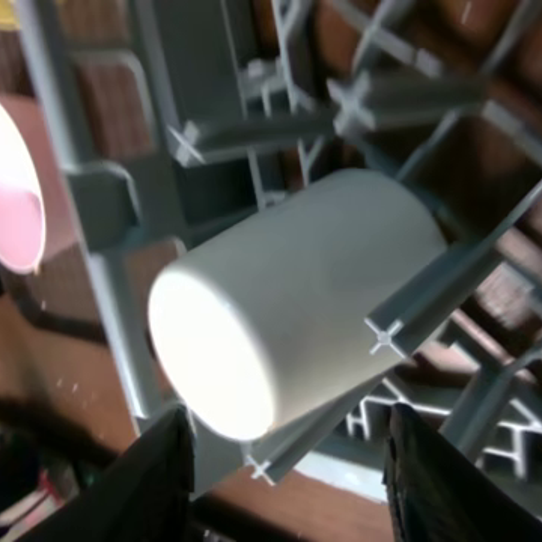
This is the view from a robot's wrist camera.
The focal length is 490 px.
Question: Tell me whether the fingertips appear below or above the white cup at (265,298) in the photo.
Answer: below

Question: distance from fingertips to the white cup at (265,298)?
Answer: 0.05 m

